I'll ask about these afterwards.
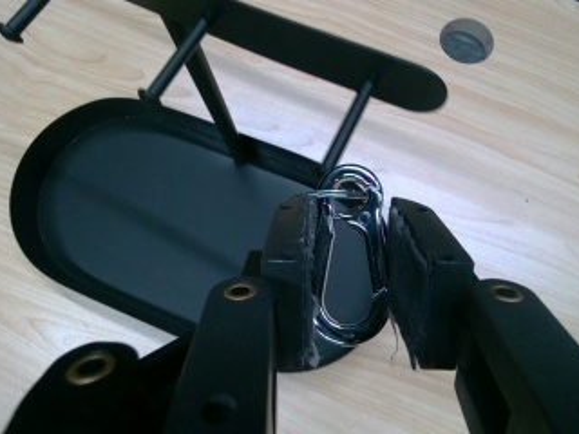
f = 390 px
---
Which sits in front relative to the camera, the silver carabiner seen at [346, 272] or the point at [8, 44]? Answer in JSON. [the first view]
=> {"result": "silver carabiner seen at [346, 272]"}
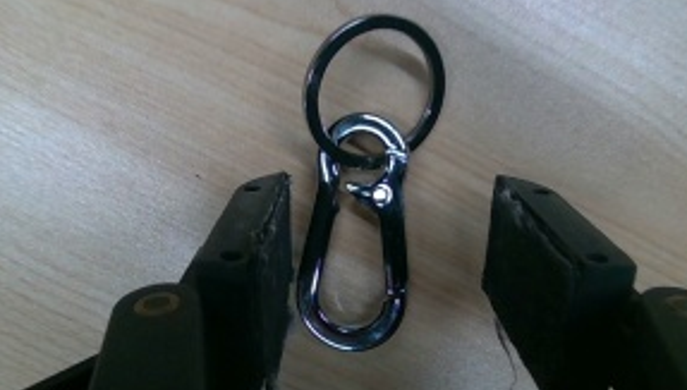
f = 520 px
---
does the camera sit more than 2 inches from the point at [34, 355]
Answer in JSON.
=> {"result": true}
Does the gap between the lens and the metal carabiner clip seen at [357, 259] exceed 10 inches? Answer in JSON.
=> {"result": false}
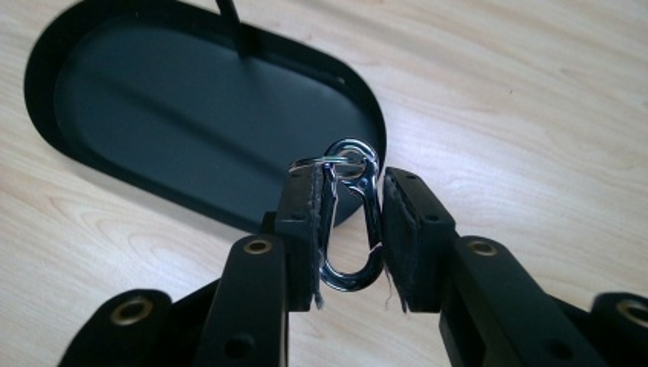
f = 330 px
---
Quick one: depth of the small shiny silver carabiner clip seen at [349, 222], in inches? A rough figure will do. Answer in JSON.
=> {"result_in": 11}
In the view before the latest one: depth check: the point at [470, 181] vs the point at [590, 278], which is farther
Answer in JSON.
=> {"result": "point at [470, 181]"}
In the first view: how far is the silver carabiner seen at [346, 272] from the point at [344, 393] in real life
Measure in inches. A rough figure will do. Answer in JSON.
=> {"result_in": 3}
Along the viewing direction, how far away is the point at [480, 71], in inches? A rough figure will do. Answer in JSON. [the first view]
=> {"result_in": 13}
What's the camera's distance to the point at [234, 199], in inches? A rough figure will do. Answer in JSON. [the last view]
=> {"result_in": 11}
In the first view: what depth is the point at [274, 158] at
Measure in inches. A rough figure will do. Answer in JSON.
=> {"result_in": 13}
